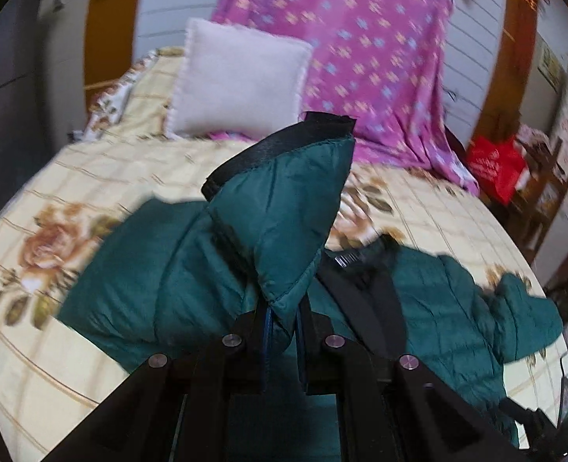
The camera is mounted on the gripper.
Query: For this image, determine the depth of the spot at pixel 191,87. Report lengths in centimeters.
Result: I'd estimate 56.1 centimeters.
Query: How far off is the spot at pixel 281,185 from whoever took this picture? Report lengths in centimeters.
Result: Roughly 9.6 centimeters from the viewpoint.
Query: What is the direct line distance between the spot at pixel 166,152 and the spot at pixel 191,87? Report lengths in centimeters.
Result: Close to 22.5 centimeters.
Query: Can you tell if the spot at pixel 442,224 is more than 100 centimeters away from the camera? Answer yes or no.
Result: No
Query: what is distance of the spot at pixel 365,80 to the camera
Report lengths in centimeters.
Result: 75.0 centimeters from the camera.
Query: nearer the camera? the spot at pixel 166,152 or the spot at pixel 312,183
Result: That's the spot at pixel 312,183.
